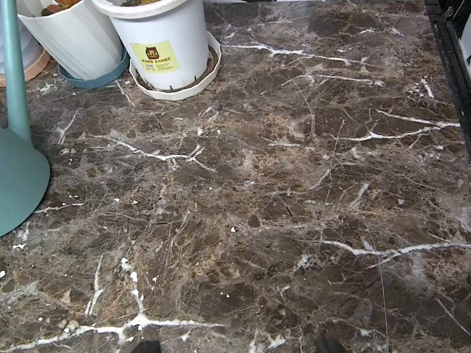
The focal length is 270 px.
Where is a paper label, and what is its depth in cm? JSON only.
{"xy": [156, 55], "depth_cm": 41.1}
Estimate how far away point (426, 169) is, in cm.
37.4
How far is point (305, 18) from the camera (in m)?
0.533
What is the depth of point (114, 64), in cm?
49.4
